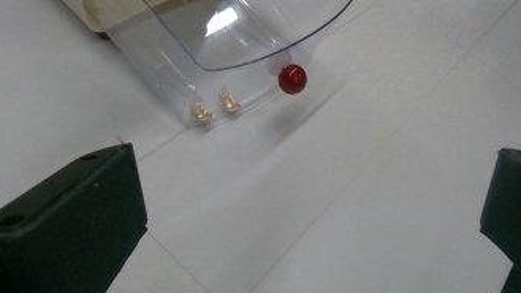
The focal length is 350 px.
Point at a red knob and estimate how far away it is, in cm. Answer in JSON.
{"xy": [292, 78], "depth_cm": 19.8}
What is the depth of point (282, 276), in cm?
17.4
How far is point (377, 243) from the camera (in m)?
0.195
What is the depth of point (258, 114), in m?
0.220
